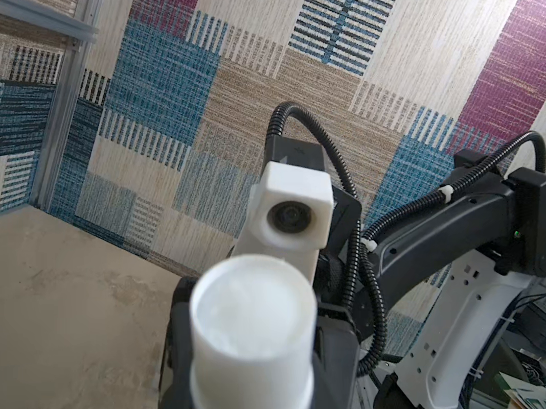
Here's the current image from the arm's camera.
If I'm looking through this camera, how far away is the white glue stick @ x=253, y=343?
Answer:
roughly 2.4 inches
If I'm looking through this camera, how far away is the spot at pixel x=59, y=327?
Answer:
roughly 19.6 inches
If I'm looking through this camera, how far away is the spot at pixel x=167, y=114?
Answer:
roughly 28.4 inches
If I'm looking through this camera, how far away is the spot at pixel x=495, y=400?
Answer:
roughly 33.5 inches
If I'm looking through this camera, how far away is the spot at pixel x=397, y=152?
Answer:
roughly 28.0 inches
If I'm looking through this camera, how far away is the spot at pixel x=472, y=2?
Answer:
roughly 24.8 inches
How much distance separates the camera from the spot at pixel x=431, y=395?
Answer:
roughly 17.2 inches
